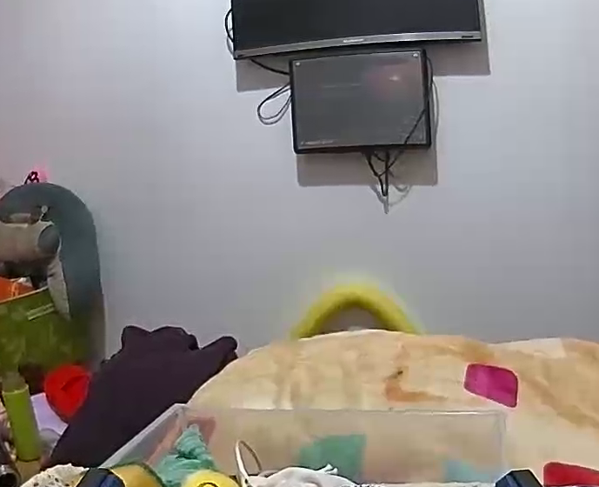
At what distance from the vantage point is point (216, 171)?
67.09 inches

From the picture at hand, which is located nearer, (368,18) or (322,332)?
(368,18)

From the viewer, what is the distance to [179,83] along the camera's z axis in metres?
1.695

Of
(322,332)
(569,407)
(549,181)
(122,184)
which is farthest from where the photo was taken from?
(122,184)

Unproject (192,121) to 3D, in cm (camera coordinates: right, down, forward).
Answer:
(-34.3, -40.4, 170.2)

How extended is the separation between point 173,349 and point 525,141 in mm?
1116

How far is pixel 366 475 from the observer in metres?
0.368

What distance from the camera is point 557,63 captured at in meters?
1.385

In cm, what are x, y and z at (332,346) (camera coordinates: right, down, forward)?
(5.5, 17.0, 88.0)

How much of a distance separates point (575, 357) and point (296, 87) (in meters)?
1.072

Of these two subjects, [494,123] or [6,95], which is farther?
[6,95]

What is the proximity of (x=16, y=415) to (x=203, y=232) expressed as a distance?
904mm

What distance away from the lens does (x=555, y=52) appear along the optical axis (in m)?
1.382

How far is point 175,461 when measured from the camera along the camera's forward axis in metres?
0.324

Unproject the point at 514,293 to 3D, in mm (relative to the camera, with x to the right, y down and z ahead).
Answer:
(638, 132, 1508)

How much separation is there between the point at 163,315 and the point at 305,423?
1.530 metres

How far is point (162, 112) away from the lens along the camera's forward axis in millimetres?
1725

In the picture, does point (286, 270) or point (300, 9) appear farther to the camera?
point (286, 270)

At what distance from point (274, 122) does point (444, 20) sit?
1.958 feet

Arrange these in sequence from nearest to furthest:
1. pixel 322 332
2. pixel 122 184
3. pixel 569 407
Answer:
pixel 569 407, pixel 322 332, pixel 122 184

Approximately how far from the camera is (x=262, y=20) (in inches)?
60.36

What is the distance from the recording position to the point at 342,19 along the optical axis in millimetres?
1471

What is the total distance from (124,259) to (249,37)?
2.839ft
